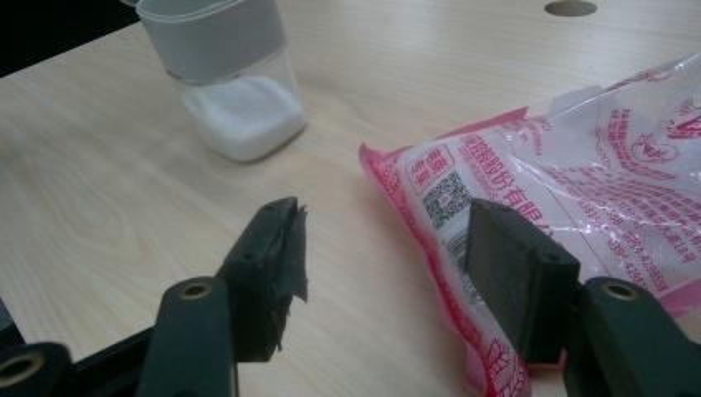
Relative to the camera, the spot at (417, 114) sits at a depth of 282 millimeters.
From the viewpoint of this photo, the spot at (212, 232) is 222 millimeters away.
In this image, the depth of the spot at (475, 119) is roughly 268 millimeters.
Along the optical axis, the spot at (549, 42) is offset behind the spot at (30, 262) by 116 millimeters.
